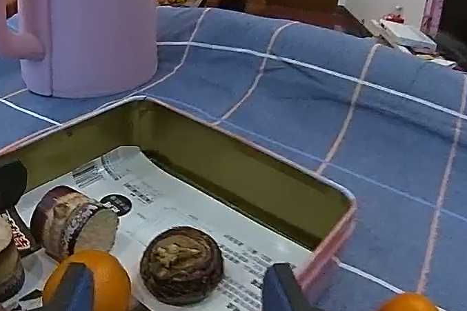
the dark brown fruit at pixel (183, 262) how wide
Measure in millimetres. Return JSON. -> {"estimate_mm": 35}
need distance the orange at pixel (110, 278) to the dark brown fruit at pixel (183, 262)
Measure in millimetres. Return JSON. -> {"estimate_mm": 34}
